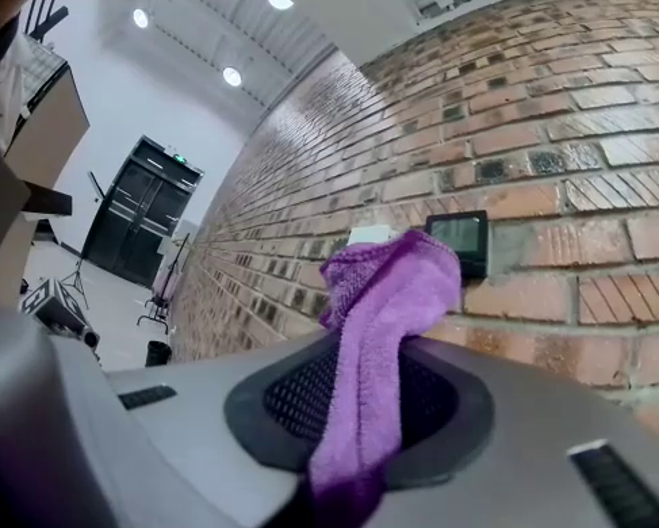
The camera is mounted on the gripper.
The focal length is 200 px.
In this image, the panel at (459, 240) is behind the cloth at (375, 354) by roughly 142 millimetres.
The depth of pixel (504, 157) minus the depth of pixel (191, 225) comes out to -4437 millimetres.
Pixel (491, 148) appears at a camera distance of 225 millimetres.
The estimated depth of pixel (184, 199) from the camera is 4750 millimetres.
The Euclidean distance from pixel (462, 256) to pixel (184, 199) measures 6237 millimetres.
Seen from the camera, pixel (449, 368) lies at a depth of 66 millimetres.
